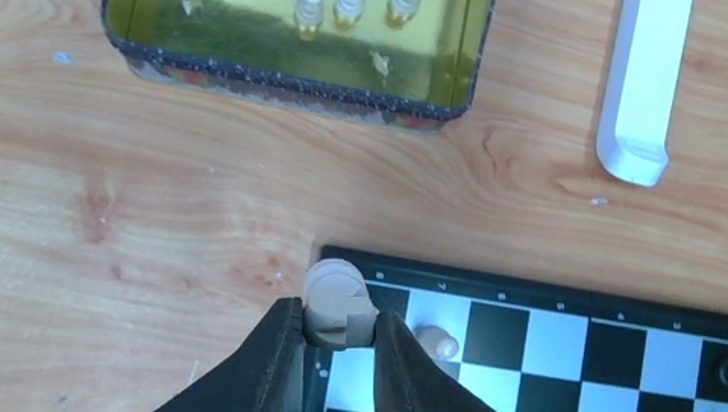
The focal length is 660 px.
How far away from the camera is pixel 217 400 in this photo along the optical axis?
88 mm

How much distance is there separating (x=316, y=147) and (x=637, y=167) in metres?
0.16

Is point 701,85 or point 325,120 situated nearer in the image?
point 325,120

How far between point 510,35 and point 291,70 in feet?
0.40

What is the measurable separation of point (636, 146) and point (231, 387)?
11.89 inches

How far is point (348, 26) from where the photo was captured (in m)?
0.35

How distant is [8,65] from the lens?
324 millimetres

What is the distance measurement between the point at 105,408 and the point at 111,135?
0.447ft

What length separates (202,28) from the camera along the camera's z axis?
1.114 feet

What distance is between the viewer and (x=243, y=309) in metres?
0.33

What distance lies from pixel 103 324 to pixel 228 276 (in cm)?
6.6

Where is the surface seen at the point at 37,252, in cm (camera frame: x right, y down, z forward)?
(-16.2, 2.3, 31.7)

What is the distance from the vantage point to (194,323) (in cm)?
32.5

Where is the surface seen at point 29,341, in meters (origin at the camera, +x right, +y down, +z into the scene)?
(-0.165, 0.067, 0.312)

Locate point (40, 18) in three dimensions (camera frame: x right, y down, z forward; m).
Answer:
(-0.164, -0.094, 0.328)

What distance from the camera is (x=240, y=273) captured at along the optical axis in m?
0.33

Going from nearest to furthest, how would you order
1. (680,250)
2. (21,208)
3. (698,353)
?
(21,208) → (698,353) → (680,250)

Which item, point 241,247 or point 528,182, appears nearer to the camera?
point 241,247

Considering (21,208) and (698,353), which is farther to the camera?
(698,353)

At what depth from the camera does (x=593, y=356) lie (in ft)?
1.10

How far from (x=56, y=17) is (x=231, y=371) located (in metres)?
0.29

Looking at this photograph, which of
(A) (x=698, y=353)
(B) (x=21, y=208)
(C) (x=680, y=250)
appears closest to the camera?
(B) (x=21, y=208)

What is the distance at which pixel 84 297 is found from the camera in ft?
1.04
